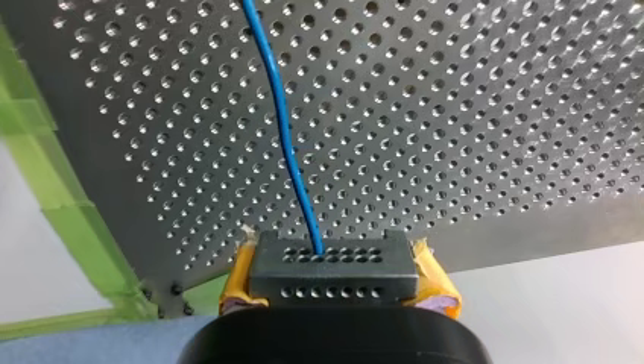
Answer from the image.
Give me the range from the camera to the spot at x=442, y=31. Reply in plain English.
The camera is 29.9 cm from the spot at x=442, y=31.

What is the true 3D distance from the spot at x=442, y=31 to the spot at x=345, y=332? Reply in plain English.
Straight line: 26.5 cm.

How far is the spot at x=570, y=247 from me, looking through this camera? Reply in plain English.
42.9 cm from the camera.

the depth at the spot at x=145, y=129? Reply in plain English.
I'd say 33.4 cm.

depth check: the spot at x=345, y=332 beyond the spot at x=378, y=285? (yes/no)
No.

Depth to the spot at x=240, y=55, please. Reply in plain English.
Maybe 30.2 cm.

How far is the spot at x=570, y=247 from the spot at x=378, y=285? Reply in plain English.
It comes to 38.7 cm.

